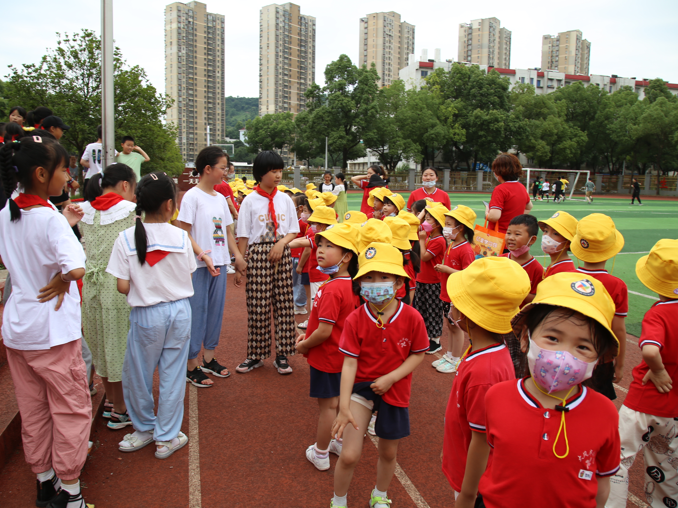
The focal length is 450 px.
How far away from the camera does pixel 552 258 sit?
153 inches

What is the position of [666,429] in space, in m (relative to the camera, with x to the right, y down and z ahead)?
(1.99, 1.07, 2.81)

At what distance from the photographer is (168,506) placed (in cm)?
283

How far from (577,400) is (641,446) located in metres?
1.85

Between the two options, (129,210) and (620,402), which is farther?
(620,402)

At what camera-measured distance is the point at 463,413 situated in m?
2.06

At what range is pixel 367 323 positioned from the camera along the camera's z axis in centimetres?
258

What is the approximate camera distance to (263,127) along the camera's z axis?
71298mm

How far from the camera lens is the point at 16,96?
699 inches

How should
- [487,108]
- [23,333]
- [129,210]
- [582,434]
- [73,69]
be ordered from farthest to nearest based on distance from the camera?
1. [487,108]
2. [73,69]
3. [129,210]
4. [23,333]
5. [582,434]

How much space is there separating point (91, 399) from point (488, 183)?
52.0 metres

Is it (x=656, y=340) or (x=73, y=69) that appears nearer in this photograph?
(x=656, y=340)

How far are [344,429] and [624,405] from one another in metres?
1.88

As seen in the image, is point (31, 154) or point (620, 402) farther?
point (620, 402)

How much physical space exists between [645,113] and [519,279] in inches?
2209

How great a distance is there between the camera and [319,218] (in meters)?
5.06

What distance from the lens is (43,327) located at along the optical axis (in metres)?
2.48

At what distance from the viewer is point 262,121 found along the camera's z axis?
71914mm

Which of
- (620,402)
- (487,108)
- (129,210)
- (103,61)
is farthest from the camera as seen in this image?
(487,108)

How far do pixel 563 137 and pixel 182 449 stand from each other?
61.5 metres

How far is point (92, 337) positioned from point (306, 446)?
1.92 meters

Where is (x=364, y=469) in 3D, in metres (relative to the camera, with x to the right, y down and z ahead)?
(0.18, 1.56, 3.27)

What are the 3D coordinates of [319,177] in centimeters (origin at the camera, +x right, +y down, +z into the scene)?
(-190, -748, 4387)
